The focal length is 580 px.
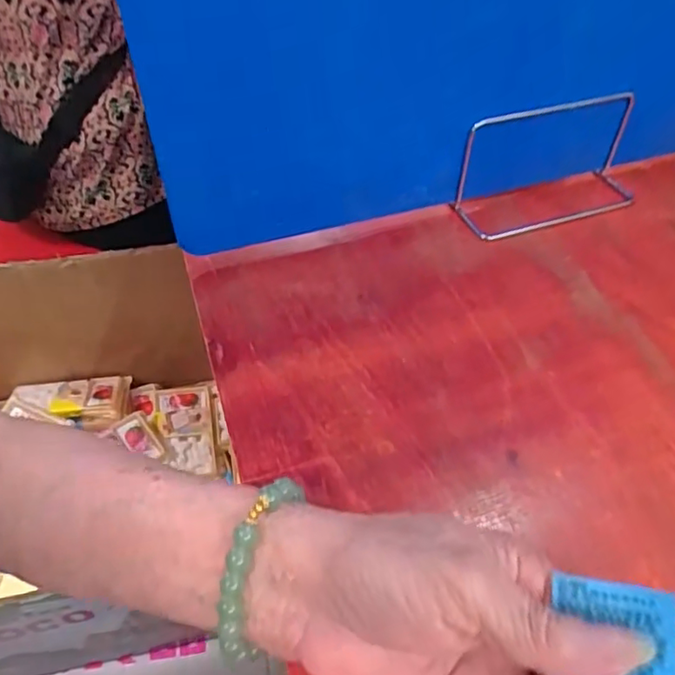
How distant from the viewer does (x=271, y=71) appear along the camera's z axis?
12.47 inches

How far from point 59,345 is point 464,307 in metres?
0.52

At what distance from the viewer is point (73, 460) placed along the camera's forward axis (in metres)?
0.27

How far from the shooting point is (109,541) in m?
0.24

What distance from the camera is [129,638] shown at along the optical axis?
1.778 ft

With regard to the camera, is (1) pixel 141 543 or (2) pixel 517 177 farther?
(2) pixel 517 177

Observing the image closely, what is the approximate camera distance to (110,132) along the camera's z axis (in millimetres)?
691

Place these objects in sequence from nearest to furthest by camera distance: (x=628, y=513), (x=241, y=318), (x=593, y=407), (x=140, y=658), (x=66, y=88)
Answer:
(x=628, y=513) < (x=593, y=407) < (x=241, y=318) < (x=140, y=658) < (x=66, y=88)

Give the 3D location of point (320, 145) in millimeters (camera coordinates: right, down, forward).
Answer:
(-12, -139, 420)

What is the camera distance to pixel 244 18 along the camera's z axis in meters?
0.25

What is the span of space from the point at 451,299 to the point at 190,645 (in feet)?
1.52

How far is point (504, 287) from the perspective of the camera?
42.2 centimetres

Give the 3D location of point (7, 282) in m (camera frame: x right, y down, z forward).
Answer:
(-0.352, -0.059, 0.620)

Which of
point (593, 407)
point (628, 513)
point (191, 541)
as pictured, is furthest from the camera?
point (593, 407)

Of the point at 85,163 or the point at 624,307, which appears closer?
the point at 624,307

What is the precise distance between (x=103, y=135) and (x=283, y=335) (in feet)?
1.50

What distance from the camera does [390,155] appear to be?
1.529 ft

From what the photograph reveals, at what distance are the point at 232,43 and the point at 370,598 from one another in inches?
9.67

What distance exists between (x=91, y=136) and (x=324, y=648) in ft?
2.17

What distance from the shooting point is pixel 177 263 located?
63.7 cm

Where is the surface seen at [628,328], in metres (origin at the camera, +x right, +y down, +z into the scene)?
(0.197, -0.006, 0.394)

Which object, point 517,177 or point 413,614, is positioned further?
point 517,177

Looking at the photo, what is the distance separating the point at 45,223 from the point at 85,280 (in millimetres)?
210
